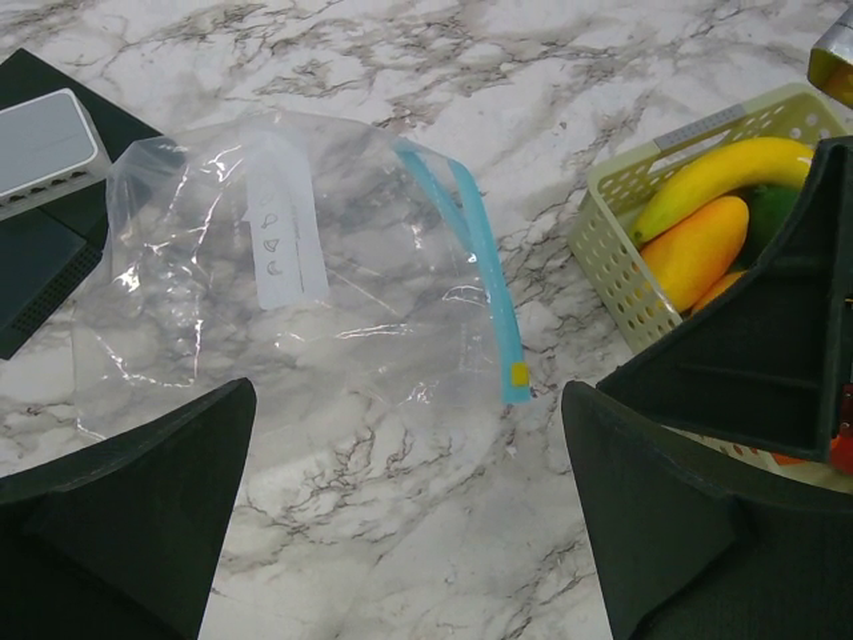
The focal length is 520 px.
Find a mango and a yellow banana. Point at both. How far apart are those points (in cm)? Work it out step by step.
Mango: pixel (695, 254), depth ≈ 36.3 cm
Yellow banana: pixel (775, 160), depth ≈ 38.2 cm
Offset across the image ≈ 10.0 cm
Depth offset = 38.2 − 36.3 = 1.9 cm
Total distance = √(offset across the image² + depth offset²) = √(10.0² + 1.9²) = 10.2 cm
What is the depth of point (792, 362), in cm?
17.4
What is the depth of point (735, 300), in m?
0.18
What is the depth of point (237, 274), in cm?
40.2
